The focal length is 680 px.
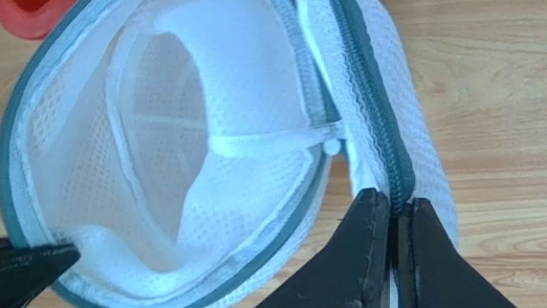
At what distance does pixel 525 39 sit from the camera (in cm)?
36.6

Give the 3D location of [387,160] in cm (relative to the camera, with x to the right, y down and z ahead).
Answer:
(2.4, 0.1, 13.8)

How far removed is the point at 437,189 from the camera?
5.88 inches

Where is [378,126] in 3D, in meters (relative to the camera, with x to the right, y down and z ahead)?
(0.022, -0.006, 0.140)

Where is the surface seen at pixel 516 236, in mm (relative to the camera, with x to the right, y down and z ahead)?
(144, 49, 384)

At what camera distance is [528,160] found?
1.232ft

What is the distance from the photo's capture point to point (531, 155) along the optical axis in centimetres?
37.5

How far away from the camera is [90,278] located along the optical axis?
32.6 cm

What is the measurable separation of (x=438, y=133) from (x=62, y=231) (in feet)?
0.669

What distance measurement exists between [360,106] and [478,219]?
27.2 centimetres

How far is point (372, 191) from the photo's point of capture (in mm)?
142

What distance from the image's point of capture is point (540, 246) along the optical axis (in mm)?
382

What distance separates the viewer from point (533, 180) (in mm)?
377

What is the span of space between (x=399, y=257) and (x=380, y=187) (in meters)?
0.034

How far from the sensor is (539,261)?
38.3 centimetres
